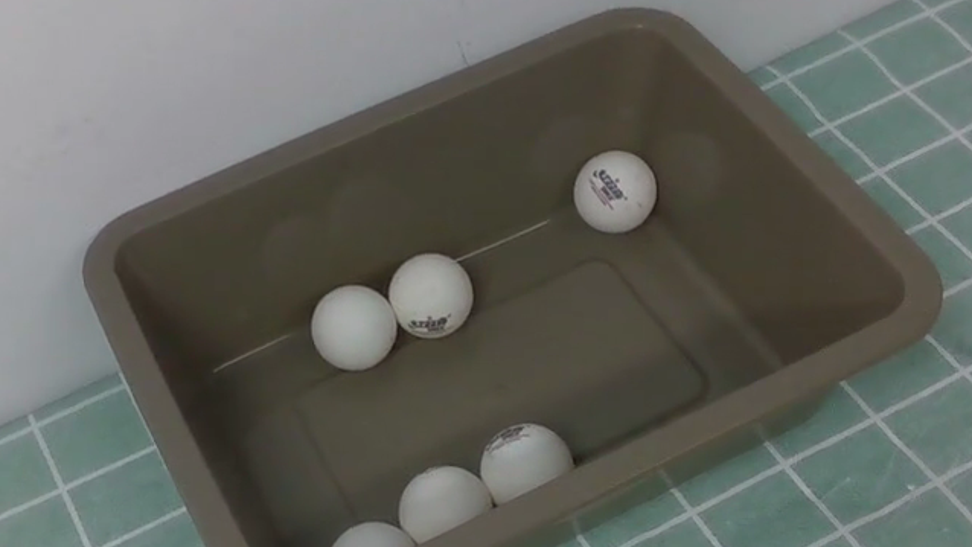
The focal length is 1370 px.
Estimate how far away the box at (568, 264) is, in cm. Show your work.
Physical span ≈ 30.9 cm
Edges: (164, 459), (817, 146)
Apparent span = sqrt((817 - 164)^2 + (459 - 146)^2) = 724 px
Depth = focal length * physical span / apparent span = 1370 * 30.9 / 724 = 58.5 cm
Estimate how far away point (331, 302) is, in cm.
64.2
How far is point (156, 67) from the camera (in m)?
0.568
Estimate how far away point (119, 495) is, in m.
0.639
